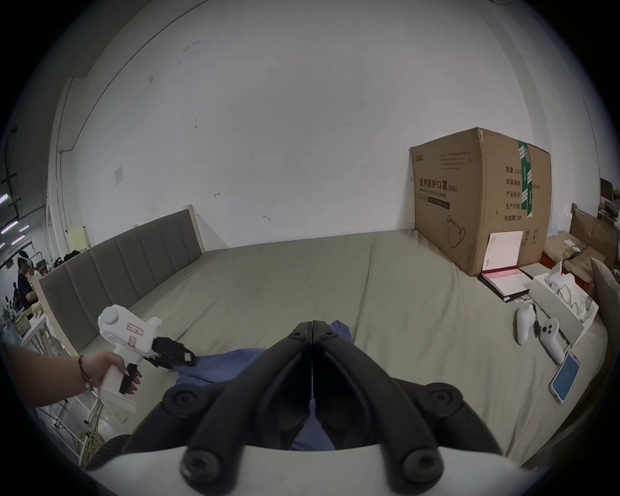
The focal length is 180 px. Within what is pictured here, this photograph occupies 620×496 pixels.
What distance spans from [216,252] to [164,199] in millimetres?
703

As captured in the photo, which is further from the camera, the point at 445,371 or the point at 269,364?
the point at 445,371

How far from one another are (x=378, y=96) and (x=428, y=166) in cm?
51.5

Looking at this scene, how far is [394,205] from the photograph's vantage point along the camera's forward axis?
3.285 ft

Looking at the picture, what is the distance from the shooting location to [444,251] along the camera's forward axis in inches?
26.00

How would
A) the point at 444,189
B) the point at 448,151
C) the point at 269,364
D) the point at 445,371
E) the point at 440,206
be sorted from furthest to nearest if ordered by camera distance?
the point at 440,206, the point at 444,189, the point at 448,151, the point at 445,371, the point at 269,364

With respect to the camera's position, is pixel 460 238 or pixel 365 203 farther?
pixel 365 203

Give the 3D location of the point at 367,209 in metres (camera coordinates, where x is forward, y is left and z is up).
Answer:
(1.034, -0.343, 0.229)

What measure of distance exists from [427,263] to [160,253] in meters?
1.360

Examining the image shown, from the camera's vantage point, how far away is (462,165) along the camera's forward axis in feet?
1.449

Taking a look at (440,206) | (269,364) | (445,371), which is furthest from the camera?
(440,206)

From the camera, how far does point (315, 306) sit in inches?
19.90

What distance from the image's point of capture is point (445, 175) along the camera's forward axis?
577 millimetres

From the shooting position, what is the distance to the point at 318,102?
2.735ft

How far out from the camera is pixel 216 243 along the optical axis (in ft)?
4.124

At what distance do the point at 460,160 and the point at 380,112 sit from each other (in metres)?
0.604

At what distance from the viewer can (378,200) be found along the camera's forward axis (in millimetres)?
1006

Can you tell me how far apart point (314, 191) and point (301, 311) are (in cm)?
74.7

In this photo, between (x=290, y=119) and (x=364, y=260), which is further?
(x=290, y=119)

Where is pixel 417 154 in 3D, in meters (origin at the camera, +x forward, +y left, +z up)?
(0.794, -0.580, 0.504)

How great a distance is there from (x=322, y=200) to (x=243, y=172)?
522mm

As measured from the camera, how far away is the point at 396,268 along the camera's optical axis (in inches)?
24.61

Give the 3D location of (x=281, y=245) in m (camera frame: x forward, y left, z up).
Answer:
(1.068, 0.170, 0.014)
